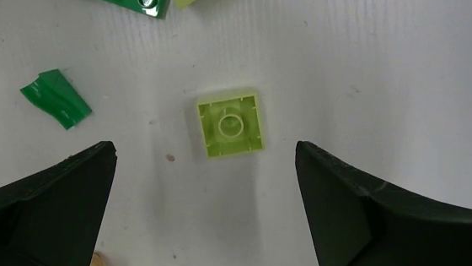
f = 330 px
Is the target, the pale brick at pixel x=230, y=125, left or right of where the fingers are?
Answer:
I'd say right.
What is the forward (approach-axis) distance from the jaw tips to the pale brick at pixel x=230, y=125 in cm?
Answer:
Approx. 2.5cm.
